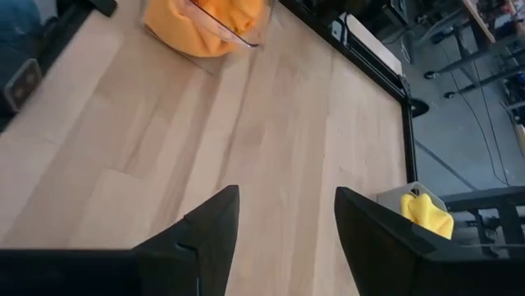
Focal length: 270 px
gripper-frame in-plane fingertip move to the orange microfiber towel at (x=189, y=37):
0.11 m to the left, 0.07 m up
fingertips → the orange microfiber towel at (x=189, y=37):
0.32 m
